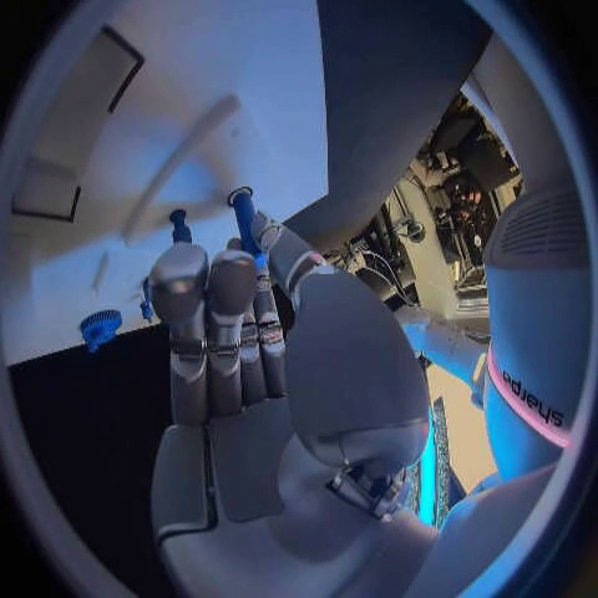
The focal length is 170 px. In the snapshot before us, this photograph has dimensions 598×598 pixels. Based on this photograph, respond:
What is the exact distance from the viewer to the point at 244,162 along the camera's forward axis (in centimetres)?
10.0

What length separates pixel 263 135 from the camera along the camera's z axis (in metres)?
0.09

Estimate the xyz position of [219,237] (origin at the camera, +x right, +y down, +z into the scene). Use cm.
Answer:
(-8.0, -5.3, 16.6)

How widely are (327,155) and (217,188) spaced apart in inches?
4.10

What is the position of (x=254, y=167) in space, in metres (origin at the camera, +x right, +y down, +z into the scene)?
(-0.030, -0.079, 0.110)

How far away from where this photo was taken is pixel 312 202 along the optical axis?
0.21 metres

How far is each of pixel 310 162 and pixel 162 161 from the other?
0.402ft

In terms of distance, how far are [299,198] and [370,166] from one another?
11.0 cm

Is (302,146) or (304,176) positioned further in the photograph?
(304,176)

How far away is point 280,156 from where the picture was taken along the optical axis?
0.372 ft

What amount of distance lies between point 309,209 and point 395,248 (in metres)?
0.51

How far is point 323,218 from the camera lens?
0.962 ft

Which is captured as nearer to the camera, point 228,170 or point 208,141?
point 208,141

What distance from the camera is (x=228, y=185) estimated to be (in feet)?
0.36

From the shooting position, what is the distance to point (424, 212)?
2.06 m

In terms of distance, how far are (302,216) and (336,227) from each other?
0.18 meters

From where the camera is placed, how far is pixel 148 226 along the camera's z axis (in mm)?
89

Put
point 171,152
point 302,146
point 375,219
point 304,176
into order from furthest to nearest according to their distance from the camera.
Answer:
point 375,219, point 304,176, point 302,146, point 171,152

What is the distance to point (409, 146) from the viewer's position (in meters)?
0.17

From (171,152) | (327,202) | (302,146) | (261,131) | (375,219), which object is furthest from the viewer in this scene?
(375,219)

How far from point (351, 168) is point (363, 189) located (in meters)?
0.09

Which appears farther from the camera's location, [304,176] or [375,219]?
[375,219]

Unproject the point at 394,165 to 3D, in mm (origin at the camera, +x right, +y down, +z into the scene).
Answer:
(159, -170, 207)
